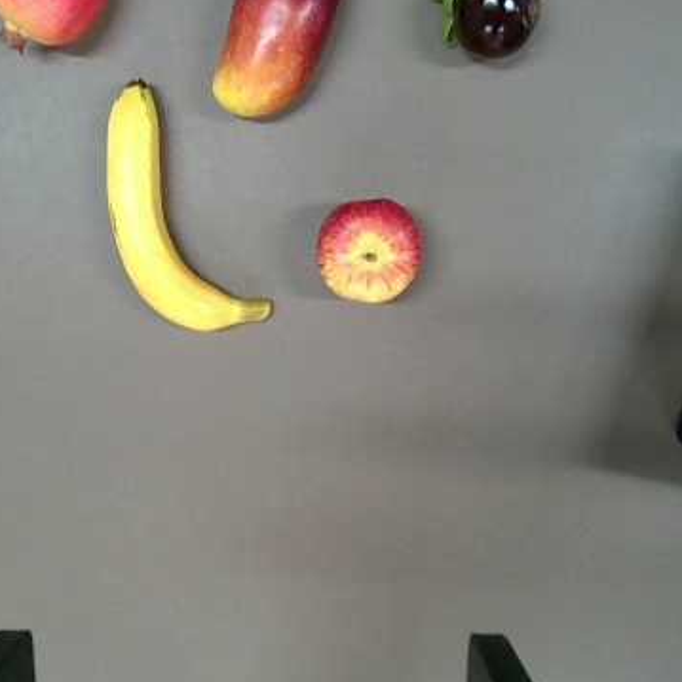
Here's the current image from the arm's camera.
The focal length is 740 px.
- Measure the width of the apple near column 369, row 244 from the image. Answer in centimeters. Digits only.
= 7.1
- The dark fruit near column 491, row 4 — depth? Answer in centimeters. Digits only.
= 47.3
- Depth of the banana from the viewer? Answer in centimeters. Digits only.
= 54.0
